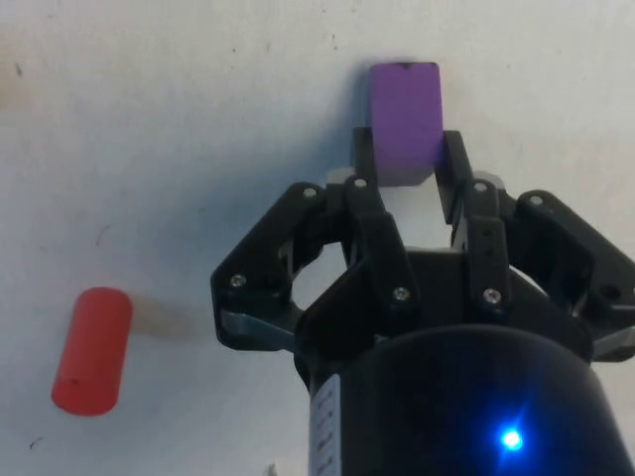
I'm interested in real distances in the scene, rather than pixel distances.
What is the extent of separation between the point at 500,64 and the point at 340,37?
7.3 cm

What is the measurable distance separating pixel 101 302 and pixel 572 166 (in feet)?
0.812

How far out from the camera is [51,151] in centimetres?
26.6

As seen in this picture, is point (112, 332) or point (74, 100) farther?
point (112, 332)

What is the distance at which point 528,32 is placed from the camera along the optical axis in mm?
260

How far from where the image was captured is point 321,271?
1.073 ft

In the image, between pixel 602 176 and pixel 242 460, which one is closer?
pixel 602 176

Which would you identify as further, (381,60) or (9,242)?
(9,242)

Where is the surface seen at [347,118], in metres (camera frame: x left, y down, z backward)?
(-0.013, -0.059, -0.274)

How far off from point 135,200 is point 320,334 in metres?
0.176

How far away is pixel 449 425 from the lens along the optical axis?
0.340 ft

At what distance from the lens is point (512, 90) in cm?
27.6

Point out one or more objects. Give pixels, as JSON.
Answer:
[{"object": "block", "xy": [404, 113]}]

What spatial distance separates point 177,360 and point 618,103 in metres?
0.270

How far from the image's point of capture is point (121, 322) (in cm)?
30.6

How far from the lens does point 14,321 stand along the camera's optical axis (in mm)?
321

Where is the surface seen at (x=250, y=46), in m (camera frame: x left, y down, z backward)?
(0.028, -0.083, -0.249)

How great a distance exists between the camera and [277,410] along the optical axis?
1.294ft
